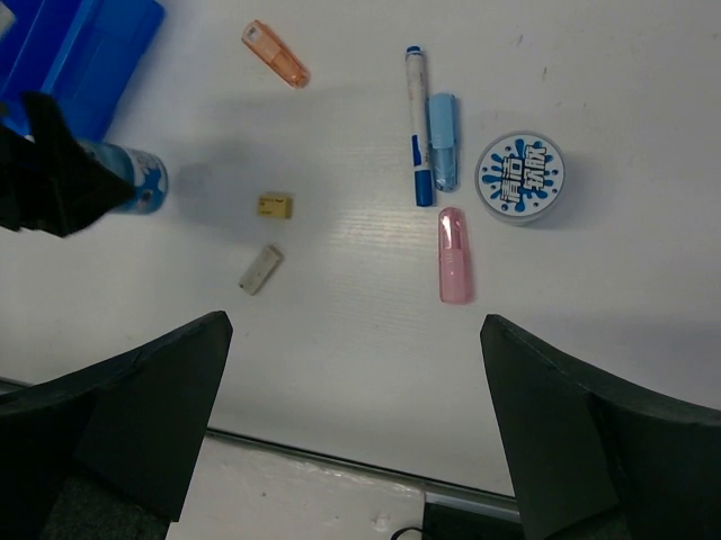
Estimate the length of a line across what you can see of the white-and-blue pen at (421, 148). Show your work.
Real size ≈ 14.4 cm
Edges: (414, 46), (425, 205)
Size in the image = √((425 − 414)² + (205 − 46)²) = 159 px
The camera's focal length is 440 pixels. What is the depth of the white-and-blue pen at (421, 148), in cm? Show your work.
Depth = focal length × real size / size in the image = 440 × 14.4 / 159 = 39.8 cm
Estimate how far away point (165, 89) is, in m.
0.497
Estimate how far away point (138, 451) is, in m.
0.094
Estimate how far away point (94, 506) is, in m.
0.080
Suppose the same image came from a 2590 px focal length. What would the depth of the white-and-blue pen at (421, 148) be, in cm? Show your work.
Depth = focal length × real size / size in the image = 2590 × 14.4 / 159 = 234.6 cm
